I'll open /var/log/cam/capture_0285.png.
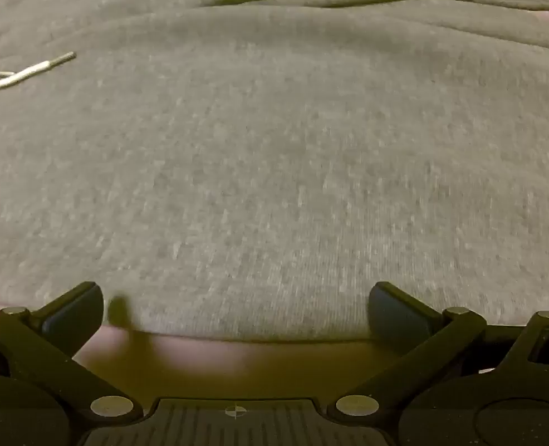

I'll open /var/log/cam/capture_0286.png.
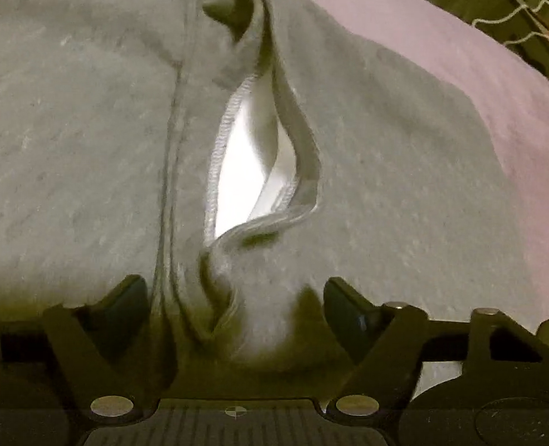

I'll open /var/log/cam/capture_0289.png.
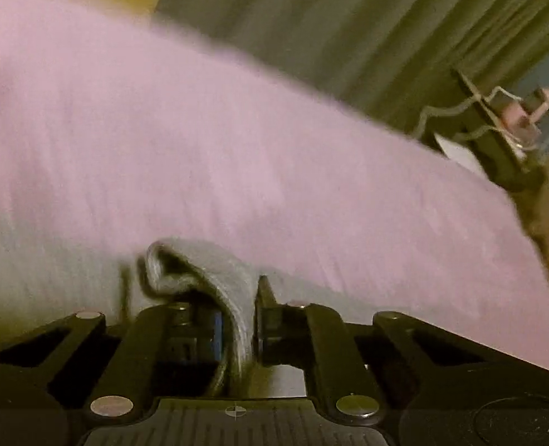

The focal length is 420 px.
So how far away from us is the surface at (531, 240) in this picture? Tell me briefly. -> Close to 76.4 cm.
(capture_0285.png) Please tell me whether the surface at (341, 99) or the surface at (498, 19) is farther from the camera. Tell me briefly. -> That's the surface at (498, 19).
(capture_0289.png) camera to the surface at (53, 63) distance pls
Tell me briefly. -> 26.5 cm or so.
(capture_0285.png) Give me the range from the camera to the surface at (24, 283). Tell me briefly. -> About 16.3 cm.
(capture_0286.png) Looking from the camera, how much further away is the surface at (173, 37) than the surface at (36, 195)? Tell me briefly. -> 6.2 cm more distance.
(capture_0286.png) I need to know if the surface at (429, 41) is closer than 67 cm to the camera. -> yes
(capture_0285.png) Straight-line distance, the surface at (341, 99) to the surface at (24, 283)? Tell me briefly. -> Straight line: 17.9 cm.
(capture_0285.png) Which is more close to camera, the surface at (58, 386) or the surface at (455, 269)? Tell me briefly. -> Pretty sure it's the surface at (58, 386).
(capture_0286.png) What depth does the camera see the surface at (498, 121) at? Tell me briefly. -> The camera is 45.0 cm from the surface at (498, 121).
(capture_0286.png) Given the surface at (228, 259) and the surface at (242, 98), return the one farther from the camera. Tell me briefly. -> Looks like the surface at (242, 98).
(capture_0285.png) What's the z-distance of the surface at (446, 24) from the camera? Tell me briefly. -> 24.0 cm or so.
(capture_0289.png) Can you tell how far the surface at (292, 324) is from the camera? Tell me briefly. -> I'd estimate 11.2 cm.
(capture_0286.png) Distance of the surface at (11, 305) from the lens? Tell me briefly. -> It's roughly 11.6 cm from the lens.
